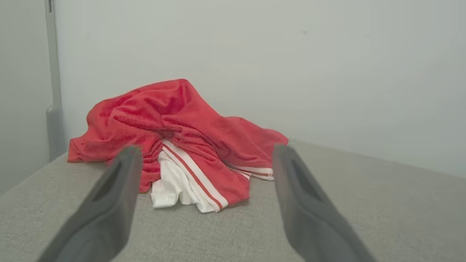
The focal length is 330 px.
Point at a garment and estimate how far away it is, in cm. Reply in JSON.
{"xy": [207, 149], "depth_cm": 37.6}
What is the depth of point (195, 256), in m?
0.29
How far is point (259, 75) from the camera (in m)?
0.71
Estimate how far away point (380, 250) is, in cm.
31.1
